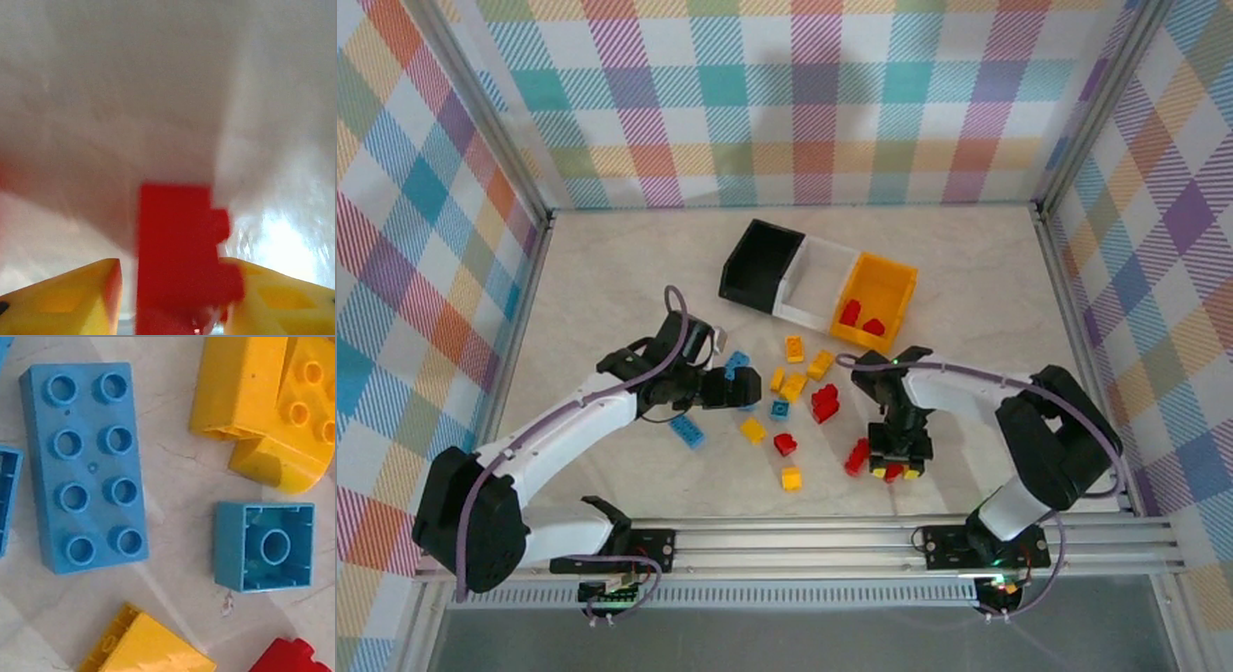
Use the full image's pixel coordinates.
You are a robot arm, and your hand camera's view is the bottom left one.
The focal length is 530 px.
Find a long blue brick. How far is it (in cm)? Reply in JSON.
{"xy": [85, 462], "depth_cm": 16.2}
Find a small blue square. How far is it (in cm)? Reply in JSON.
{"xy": [262, 546], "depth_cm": 18.9}
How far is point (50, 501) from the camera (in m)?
0.159
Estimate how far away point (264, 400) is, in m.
0.173
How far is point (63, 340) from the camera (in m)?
0.175
